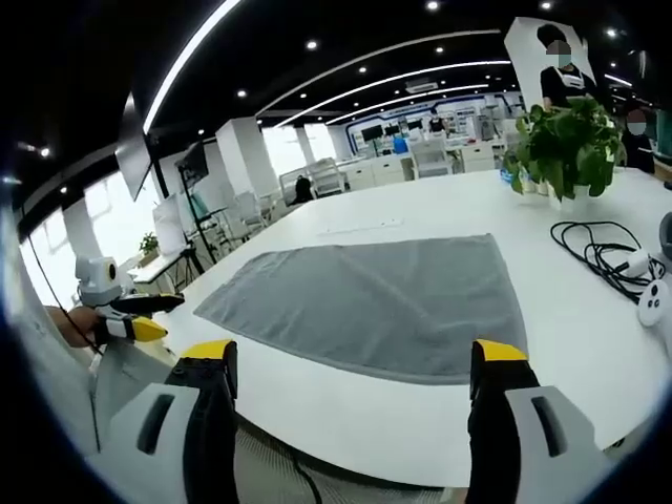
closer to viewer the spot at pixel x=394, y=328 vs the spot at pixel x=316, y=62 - The spot at pixel x=394, y=328
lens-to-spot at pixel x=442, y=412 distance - 0.16 m
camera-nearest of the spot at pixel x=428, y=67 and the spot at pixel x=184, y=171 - The spot at pixel x=184, y=171
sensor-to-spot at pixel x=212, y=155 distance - 4.44 m
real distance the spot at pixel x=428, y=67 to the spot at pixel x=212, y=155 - 5.58 m
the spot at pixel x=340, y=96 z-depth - 4.79 m
